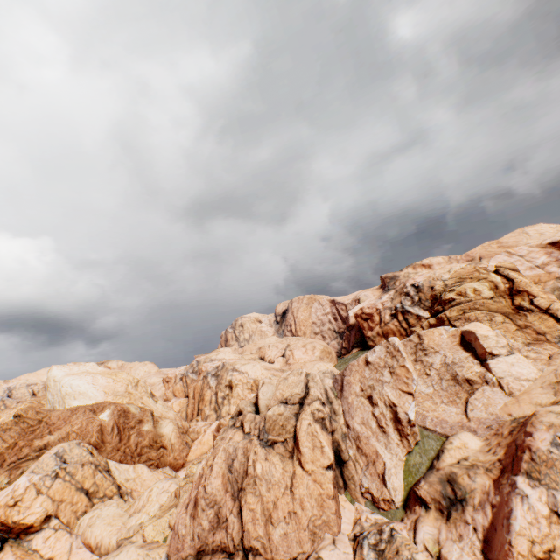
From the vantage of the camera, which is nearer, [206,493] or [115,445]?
[206,493]

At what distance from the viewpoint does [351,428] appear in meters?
17.1

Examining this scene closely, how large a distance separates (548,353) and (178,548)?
25.5m

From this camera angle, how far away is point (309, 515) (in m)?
14.0

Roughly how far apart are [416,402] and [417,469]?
372cm

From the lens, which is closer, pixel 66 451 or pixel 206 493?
pixel 206 493

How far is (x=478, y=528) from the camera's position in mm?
10203

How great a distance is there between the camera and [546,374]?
1422 centimetres

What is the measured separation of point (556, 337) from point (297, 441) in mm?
17136

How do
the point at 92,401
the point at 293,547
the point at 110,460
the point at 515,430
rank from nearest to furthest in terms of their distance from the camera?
the point at 515,430, the point at 293,547, the point at 110,460, the point at 92,401

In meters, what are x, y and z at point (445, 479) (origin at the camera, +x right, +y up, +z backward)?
(7.43, -8.91, -12.54)

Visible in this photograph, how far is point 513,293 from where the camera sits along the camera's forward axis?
19.2m

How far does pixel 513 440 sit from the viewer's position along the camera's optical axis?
11.6 m

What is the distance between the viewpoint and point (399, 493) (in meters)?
13.9

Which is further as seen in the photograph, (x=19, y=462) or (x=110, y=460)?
(x=110, y=460)

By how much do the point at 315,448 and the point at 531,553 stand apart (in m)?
9.26

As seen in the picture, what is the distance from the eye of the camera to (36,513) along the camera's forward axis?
2517 cm

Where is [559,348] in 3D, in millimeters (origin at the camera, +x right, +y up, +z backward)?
(16895, -4151, -16922)

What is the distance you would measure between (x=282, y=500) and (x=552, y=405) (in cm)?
1393

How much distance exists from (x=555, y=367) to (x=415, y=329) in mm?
8954

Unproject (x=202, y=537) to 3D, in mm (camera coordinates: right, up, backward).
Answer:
(-4401, -14646, -15914)

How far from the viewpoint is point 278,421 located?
59.3 feet

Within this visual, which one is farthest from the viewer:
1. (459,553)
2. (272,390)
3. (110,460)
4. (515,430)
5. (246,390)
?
(246,390)
